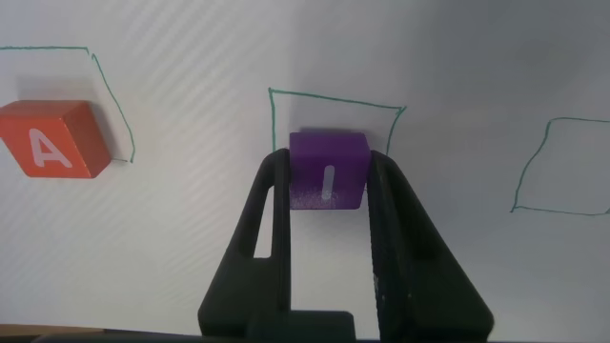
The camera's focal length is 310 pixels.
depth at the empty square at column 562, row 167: 13 cm
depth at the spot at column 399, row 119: 12 cm
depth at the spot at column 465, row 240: 16 cm
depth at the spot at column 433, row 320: 6 cm
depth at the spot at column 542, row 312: 20 cm
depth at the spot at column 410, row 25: 10 cm
